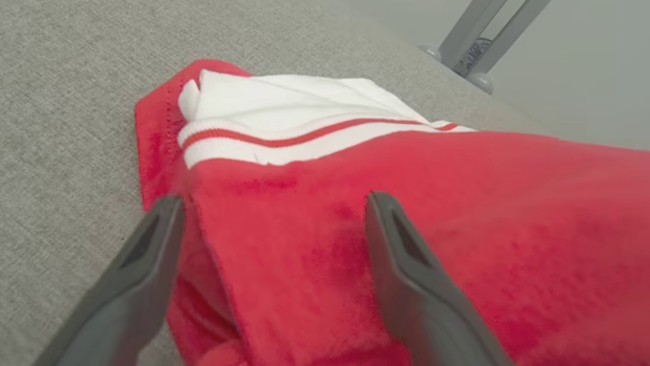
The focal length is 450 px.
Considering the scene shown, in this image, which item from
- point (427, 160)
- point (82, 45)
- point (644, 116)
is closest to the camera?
point (427, 160)

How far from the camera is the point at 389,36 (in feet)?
0.994

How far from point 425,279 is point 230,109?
80 millimetres

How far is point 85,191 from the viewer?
0.137m

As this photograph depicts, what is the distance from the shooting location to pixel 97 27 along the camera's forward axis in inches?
7.14

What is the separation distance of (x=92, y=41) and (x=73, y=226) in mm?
89

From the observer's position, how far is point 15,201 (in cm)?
12.6

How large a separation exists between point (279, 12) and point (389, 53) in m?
0.075

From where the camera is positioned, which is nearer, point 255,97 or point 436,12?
point 255,97

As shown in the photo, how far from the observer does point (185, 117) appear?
0.461 feet

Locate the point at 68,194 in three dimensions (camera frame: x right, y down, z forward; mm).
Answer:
(-82, 4, 134)

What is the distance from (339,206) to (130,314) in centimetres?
5.7

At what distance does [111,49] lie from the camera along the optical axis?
17.7 cm

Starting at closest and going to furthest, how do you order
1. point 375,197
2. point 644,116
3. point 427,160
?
point 375,197
point 427,160
point 644,116

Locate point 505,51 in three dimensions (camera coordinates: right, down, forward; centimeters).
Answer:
(21.9, -16.2, 57.1)

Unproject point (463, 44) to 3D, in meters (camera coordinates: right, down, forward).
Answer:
(0.172, -0.176, 0.583)

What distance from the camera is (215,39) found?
0.692 ft

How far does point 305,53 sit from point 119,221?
0.141m

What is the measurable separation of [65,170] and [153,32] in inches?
3.40

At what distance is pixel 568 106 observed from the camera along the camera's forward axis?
58.0 cm

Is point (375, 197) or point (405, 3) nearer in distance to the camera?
point (375, 197)

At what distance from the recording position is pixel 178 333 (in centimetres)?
11.8

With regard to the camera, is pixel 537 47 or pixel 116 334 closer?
pixel 116 334
